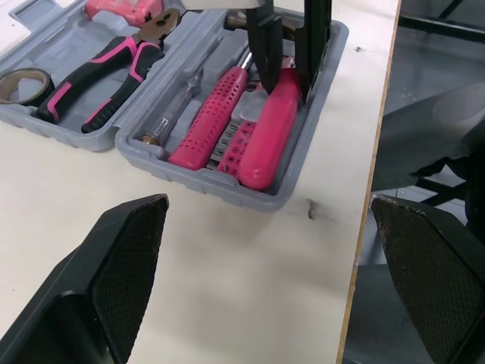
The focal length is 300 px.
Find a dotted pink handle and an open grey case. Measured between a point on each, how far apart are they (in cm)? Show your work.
Dotted pink handle: at (208, 114), depth: about 21.2 cm
Open grey case: at (198, 183), depth: about 18.6 cm
Offset in the image plane: about 4.8 cm
Depth offset = 21.2 - 18.6 = 2.6 cm
Total distance = sqrt(offset in the image plane^2 + depth offset^2) = sqrt(4.8^2 + 2.6^2) = 5.5 cm
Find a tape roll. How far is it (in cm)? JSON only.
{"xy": [19, 84], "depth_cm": 23.6}
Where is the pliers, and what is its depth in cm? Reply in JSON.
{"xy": [106, 72], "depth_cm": 24.5}
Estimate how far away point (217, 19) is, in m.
0.273
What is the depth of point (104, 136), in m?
0.204
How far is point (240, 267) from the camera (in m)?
0.173
